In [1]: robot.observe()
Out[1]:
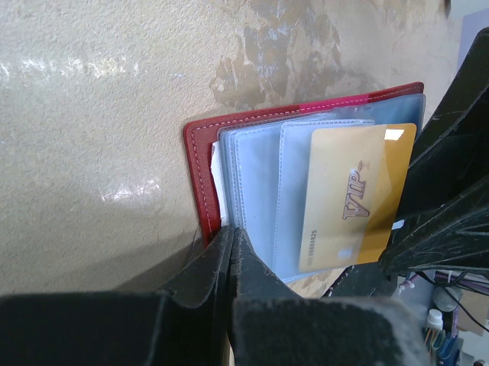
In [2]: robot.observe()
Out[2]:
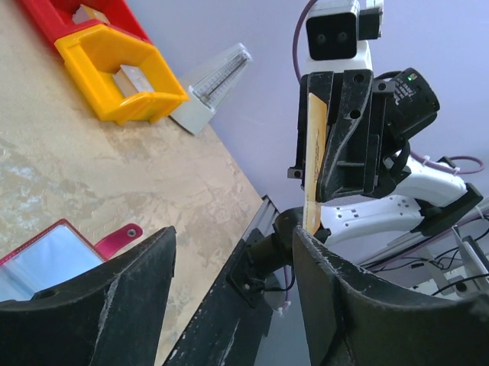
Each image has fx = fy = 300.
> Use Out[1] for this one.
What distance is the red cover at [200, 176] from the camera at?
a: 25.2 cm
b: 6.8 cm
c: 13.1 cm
c
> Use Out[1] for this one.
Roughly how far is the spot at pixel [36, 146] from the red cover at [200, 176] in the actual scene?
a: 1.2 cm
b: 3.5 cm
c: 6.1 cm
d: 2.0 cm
c
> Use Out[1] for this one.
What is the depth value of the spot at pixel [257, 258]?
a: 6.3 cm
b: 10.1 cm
b
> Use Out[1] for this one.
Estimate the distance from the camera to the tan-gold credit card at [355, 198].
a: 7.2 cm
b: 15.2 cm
b
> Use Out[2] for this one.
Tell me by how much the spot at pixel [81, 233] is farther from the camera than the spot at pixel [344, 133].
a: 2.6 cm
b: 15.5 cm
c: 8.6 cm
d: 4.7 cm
c
